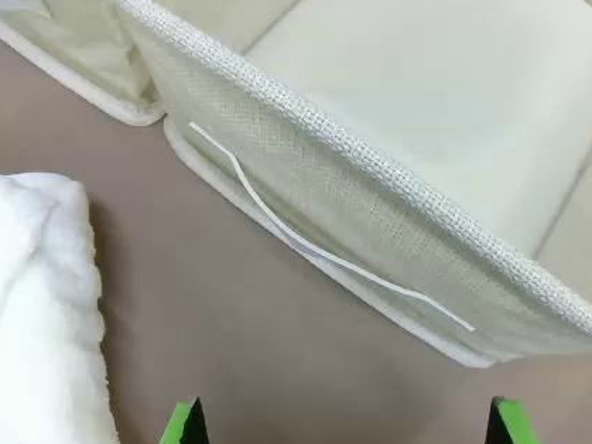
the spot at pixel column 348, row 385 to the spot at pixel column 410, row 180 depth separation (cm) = 12.3
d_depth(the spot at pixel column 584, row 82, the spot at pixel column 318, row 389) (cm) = 5.1
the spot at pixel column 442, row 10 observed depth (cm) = 29.9
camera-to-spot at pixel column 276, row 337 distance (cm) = 24.8
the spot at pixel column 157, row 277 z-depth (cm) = 25.2
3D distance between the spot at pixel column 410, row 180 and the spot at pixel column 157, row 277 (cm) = 16.8
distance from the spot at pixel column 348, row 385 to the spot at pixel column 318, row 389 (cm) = 1.5
